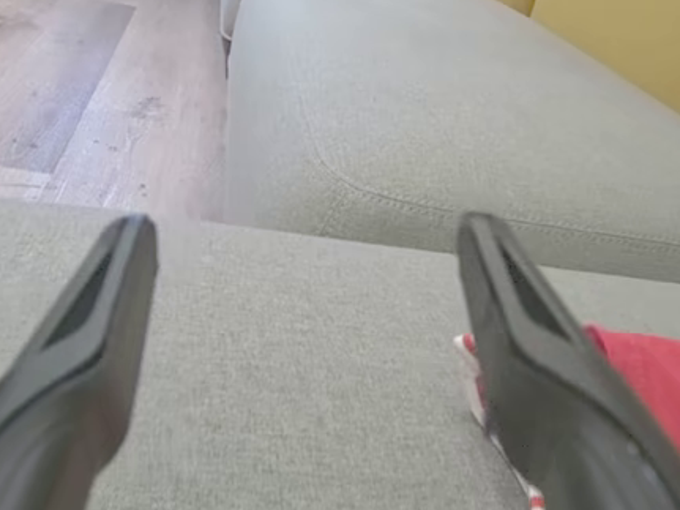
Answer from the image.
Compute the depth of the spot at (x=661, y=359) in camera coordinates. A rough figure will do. 0.26 m
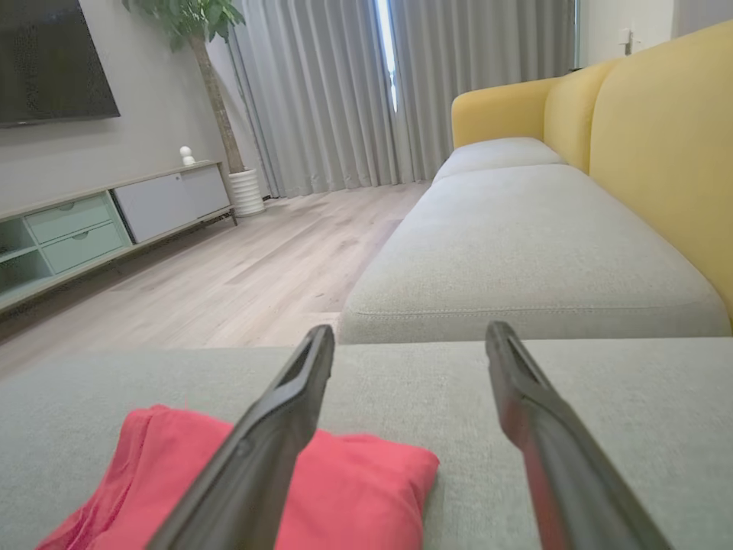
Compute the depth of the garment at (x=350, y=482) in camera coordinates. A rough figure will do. 0.19 m
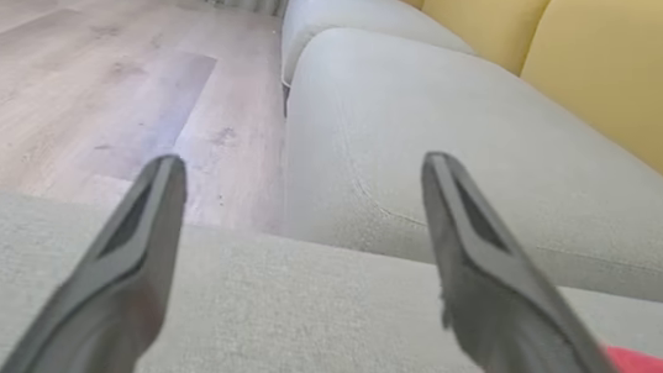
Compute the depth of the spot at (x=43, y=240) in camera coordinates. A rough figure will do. 0.36 m
